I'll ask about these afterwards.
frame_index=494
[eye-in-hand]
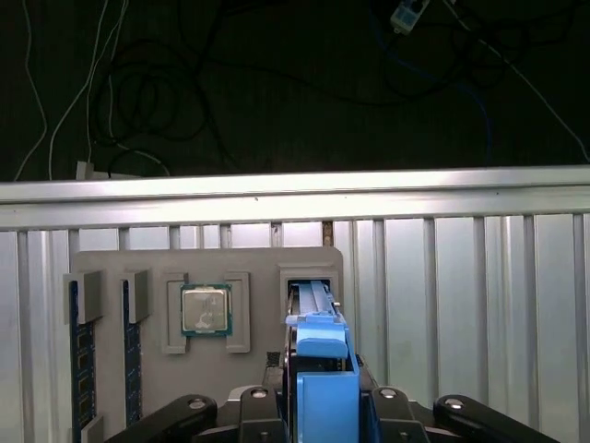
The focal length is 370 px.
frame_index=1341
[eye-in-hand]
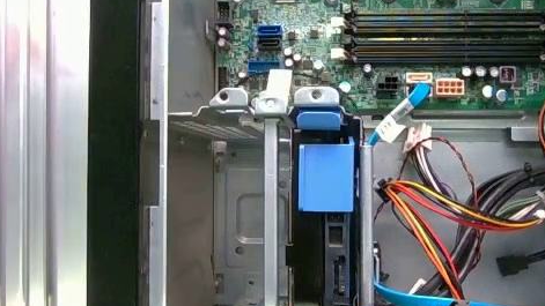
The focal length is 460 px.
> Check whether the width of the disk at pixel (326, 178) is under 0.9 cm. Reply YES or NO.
NO.
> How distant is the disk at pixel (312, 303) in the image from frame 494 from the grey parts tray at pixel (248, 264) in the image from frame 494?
About 9.9 cm.
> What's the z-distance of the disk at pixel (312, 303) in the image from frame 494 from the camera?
Close to 19.1 cm.
